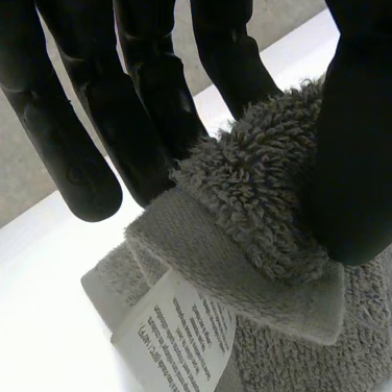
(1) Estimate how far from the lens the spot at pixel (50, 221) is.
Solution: 54.1 centimetres.
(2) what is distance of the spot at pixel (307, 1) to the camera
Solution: 72.8 centimetres.
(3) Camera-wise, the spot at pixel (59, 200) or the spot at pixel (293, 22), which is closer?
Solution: The spot at pixel (59, 200).
